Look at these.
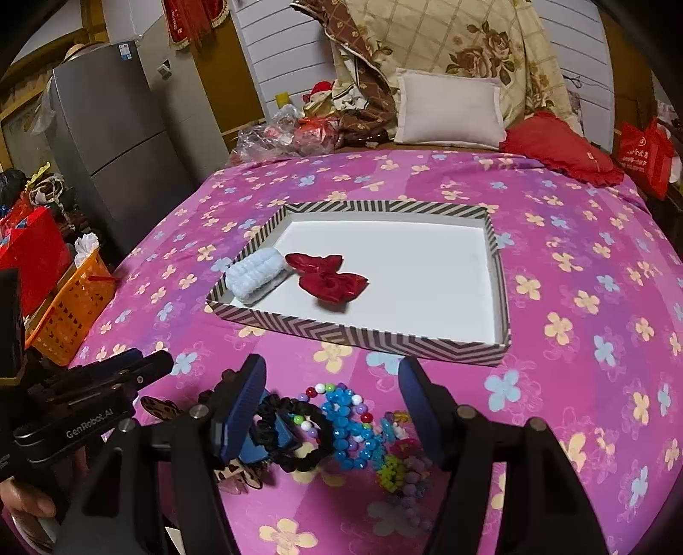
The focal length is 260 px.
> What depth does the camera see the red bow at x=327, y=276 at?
0.292 m
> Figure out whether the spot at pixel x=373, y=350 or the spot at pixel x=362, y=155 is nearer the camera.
the spot at pixel x=373, y=350
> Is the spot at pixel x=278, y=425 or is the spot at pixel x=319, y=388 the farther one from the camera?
the spot at pixel x=319, y=388
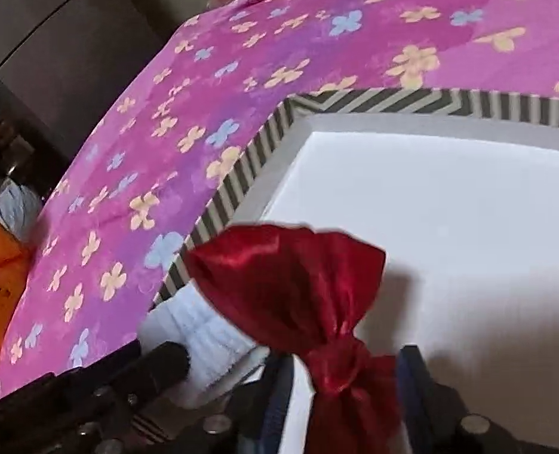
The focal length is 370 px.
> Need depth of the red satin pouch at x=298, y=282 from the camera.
0.130 m
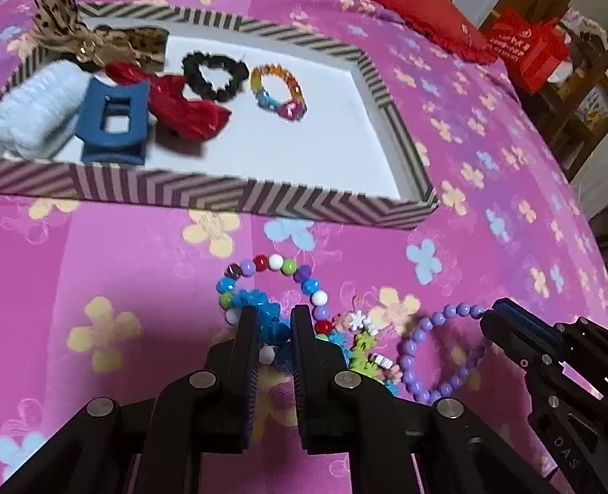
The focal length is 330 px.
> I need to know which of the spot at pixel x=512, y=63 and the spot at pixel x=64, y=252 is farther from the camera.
the spot at pixel x=512, y=63
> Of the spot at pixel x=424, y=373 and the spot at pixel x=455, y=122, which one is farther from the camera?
the spot at pixel x=455, y=122
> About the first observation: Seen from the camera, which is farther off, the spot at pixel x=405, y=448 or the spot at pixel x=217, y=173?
the spot at pixel x=217, y=173
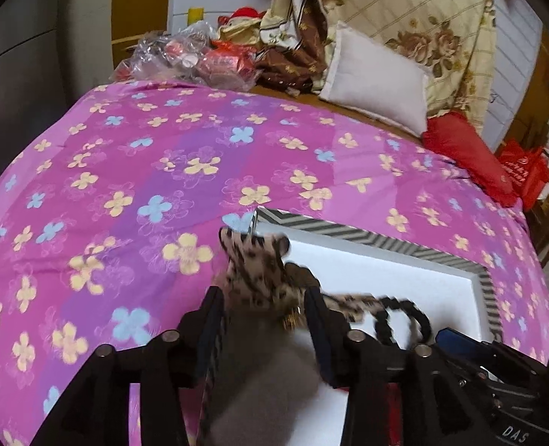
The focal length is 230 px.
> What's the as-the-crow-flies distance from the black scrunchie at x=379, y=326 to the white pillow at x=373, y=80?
0.748 m
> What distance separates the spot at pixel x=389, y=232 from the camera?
0.275 m
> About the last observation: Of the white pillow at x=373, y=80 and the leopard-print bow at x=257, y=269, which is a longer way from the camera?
the white pillow
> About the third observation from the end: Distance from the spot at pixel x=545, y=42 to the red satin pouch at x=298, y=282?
0.258 m
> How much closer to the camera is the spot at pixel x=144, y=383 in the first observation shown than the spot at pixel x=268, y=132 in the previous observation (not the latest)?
0.118 m
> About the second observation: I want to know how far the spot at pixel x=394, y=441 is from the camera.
0.125 m
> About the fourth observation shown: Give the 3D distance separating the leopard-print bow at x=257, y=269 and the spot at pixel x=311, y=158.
0.243 m
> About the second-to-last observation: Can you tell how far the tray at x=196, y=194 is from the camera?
0.184 m
